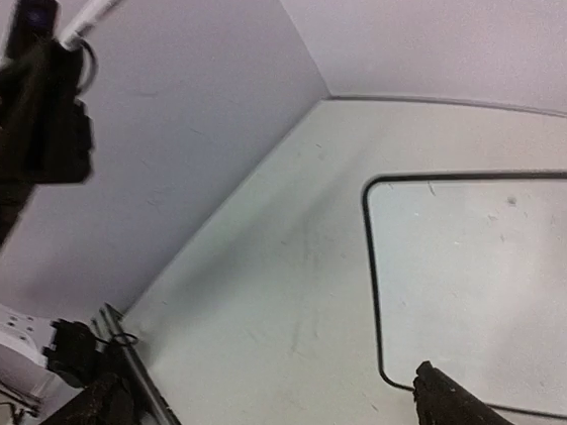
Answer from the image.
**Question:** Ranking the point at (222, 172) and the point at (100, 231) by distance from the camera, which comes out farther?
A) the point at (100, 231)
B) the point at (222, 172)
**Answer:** B

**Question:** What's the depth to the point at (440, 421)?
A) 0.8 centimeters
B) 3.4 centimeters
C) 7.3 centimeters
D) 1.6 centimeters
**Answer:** C

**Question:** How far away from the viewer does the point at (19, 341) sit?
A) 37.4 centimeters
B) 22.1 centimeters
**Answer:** A

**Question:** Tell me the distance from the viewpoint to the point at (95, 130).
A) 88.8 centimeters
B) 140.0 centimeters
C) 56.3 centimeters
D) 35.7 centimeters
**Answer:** C

